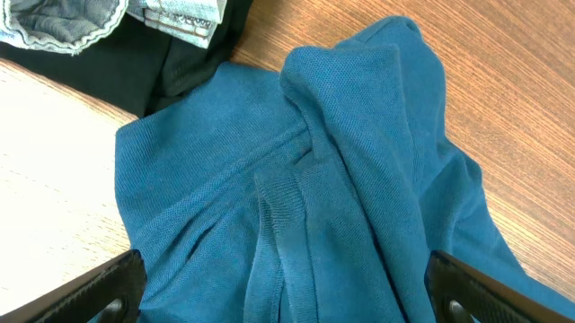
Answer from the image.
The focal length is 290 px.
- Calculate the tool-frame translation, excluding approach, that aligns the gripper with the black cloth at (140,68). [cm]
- The gripper should go 8.1 centimeters left and 4.8 centimeters up.
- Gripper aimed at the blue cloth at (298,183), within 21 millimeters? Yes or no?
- yes
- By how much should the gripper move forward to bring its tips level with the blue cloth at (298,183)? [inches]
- 2.5 inches from the fingertips.
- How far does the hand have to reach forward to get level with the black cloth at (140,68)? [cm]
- The black cloth at (140,68): 9.6 centimeters.
